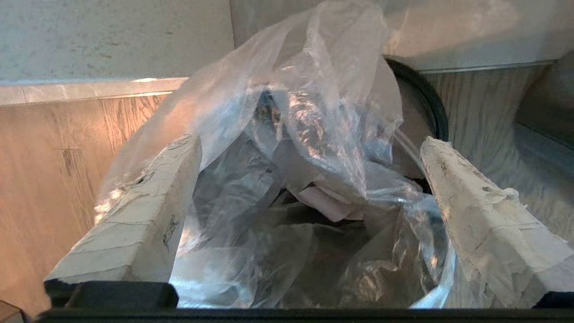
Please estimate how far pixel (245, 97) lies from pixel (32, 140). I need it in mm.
Approximately 1040 mm.
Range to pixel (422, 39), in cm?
40.7 cm from the camera.
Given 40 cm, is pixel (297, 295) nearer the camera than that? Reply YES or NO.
YES
